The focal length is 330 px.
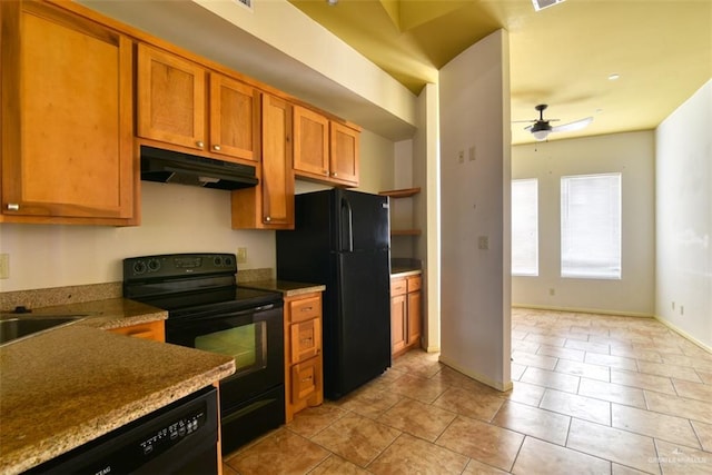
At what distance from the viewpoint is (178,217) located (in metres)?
2.34

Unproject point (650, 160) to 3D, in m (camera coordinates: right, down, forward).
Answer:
(4.55, -1.19, 5.14)

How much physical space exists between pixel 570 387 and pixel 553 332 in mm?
1862

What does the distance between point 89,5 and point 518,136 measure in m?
5.51

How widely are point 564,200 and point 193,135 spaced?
580cm

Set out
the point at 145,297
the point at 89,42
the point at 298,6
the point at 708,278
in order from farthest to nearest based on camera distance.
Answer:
1. the point at 708,278
2. the point at 298,6
3. the point at 145,297
4. the point at 89,42

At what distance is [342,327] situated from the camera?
2.63m

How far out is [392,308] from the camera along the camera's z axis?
3381 millimetres

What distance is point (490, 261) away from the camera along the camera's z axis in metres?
2.90

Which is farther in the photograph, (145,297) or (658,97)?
(658,97)

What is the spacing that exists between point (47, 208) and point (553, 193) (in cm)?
639

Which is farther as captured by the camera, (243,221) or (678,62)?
(678,62)

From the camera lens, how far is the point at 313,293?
2.53m

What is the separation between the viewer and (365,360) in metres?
2.84

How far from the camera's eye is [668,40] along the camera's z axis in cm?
288

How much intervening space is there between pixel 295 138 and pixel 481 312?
7.25ft

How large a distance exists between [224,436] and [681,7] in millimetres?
4293

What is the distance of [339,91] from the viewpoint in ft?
9.86

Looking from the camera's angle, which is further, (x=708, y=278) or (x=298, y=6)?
(x=708, y=278)

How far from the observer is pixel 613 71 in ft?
11.2

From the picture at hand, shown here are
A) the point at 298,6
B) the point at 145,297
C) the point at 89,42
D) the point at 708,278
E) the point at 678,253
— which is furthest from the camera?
the point at 678,253

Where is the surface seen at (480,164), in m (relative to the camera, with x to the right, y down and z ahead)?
(1.11, -0.66, 2.99)

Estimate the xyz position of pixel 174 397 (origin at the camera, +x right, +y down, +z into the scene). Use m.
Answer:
(-0.41, 0.36, 0.75)
